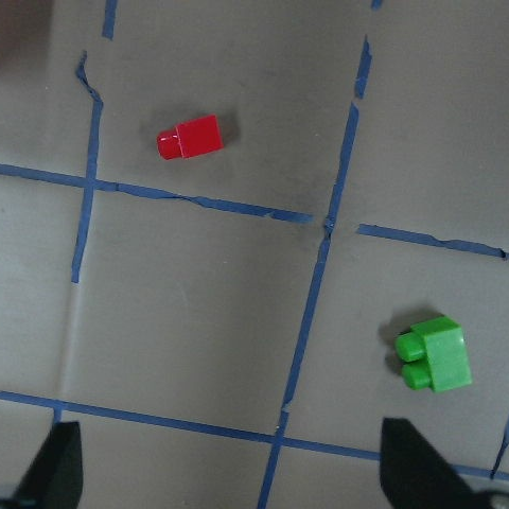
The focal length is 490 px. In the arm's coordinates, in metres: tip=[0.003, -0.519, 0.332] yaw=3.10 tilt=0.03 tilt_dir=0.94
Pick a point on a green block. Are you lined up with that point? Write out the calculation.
Green block: pixel (434, 352)
Where the gripper would land: (210, 267)
Offset right in the image ≈ 0.213 m
Offset up in the image ≈ -0.083 m
Image right, in the arm's axes = (cos(yaw), sin(yaw)) = (cos(3.10), sin(3.10)) = (-0.999, 0.042)
Image up, in the arm's axes = (-sin(yaw), cos(yaw)) = (-0.042, -0.999)
Move = offset right × image right + offset up × image up = 0.213 × (-0.999, 0.042) + (-0.083) × (-0.042, -0.999) = (-0.209, 0.092) m
New position = tip + move = (0.003, -0.519) + (-0.209, 0.092) = (-0.206, -0.427) m
Length of the move = √((-0.209)² + 0.092²) = 0.228 m
Lined up (within 0.02 m)? 0.228 ≥ 0.02, so no
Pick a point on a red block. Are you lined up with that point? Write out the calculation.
Red block: pixel (193, 138)
Where the gripper would land: (210, 267)
Offset right in the image ≈ -0.013 m
Offset up in the image ≈ 0.123 m
Image right, in the arm's axes = (cos(yaw), sin(yaw)) = (cos(3.10), sin(3.10)) = (-0.999, 0.042)
Image up, in the arm's axes = (-sin(yaw), cos(yaw)) = (-0.042, -0.999)
Move = offset right × image right + offset up × image up = -0.013 × (-0.999, 0.042) + 0.123 × (-0.042, -0.999) = (0.008, -0.123) m
New position = tip + move = (0.003, -0.519) + (0.008, -0.123) = (0.011, -0.642) m
Length of the move = √(0.008² + (-0.123)²) = 0.123 m
Lined up (within 0.02 m)? 0.123 ≥ 0.02, so no
